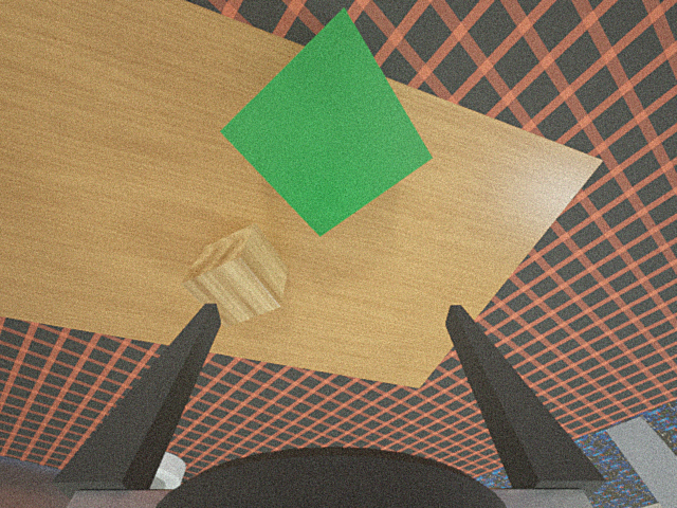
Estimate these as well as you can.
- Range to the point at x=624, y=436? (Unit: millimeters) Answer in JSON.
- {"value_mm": 1837}
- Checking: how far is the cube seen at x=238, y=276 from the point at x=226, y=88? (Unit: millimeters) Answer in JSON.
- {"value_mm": 98}
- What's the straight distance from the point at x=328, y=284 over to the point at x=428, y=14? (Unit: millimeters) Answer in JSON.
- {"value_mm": 167}
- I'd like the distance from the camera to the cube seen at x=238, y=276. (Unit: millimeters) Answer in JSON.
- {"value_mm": 166}
